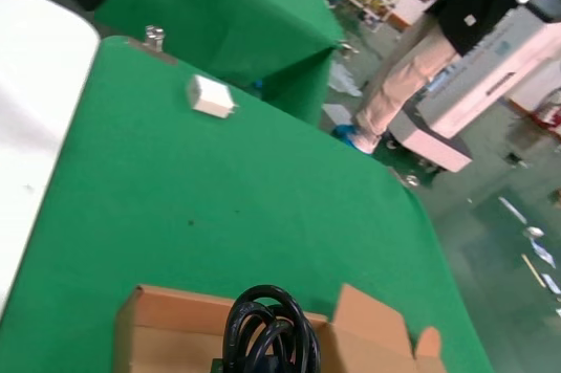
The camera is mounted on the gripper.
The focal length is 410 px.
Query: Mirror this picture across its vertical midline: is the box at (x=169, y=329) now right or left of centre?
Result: right
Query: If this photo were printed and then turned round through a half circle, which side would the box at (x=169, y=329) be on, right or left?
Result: right
